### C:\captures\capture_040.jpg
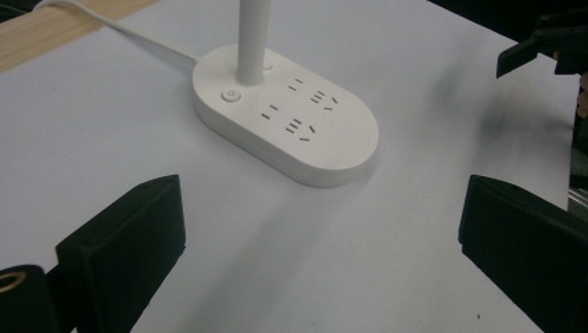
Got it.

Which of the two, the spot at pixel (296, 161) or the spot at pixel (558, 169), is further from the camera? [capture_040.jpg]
spot at pixel (558, 169)
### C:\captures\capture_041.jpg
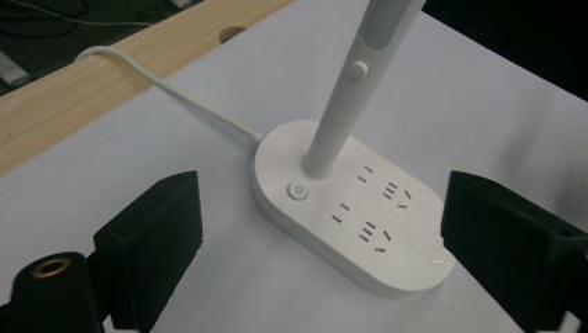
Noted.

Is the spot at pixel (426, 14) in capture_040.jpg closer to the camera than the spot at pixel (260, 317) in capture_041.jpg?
nope
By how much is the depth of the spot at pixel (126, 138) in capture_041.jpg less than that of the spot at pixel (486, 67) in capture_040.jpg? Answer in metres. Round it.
0.14
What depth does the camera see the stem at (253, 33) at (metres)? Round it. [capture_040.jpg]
0.23
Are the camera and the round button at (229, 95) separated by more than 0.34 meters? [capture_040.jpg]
nope
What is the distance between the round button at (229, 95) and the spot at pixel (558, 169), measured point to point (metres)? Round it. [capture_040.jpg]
0.36
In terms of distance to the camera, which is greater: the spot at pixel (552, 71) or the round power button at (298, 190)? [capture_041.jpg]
spot at pixel (552, 71)
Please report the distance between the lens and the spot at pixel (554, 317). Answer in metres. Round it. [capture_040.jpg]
0.07
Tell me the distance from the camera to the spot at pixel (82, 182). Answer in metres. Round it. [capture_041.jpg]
0.24
